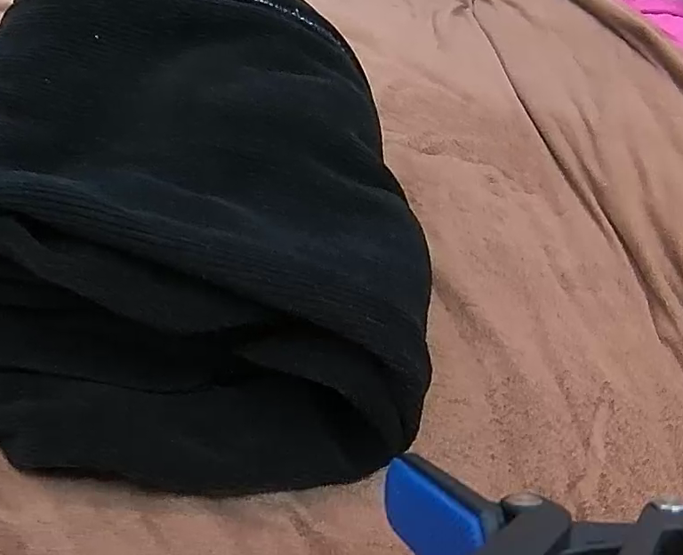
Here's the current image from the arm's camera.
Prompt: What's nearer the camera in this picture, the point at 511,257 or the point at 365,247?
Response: the point at 365,247

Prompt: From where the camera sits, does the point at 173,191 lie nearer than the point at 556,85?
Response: yes

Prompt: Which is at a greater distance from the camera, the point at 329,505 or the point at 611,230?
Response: the point at 611,230

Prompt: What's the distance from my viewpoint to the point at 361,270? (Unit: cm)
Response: 23.4 cm

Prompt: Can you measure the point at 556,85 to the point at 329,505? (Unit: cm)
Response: 42.7 cm

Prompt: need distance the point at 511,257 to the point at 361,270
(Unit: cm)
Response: 19.1 cm

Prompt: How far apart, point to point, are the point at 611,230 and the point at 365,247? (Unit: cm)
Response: 26.2 cm

